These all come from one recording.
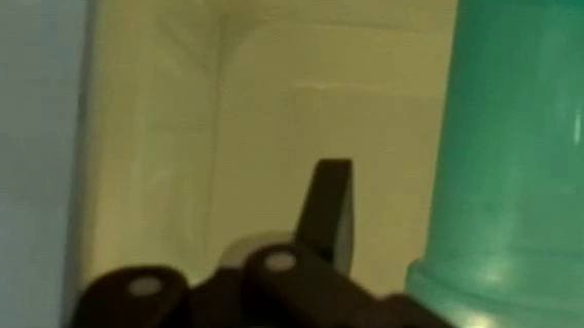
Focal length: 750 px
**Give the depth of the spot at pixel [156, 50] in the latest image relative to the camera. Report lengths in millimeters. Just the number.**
166

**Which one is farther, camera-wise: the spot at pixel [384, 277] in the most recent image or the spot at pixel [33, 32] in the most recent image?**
spot at pixel [384, 277] in the most recent image

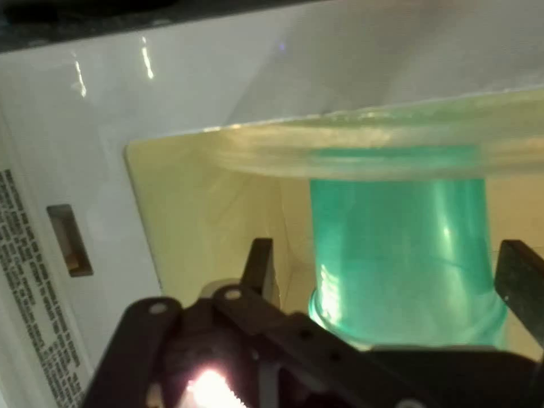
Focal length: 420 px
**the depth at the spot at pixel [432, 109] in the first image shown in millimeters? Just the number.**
364

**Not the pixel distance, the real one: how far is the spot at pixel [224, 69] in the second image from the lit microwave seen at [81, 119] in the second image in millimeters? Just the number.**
48

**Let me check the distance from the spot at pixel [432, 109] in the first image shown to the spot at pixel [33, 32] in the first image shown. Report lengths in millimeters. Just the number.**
279

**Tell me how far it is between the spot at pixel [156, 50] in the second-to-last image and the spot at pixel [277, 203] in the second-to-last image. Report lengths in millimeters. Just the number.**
201

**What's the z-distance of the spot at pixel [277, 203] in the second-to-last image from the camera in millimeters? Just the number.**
362

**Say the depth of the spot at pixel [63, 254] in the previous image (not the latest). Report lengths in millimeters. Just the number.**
107

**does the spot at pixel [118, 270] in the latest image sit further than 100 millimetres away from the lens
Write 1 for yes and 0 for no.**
1

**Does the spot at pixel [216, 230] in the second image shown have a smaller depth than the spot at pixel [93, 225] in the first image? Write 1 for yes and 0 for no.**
0

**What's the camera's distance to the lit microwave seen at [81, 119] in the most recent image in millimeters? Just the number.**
135

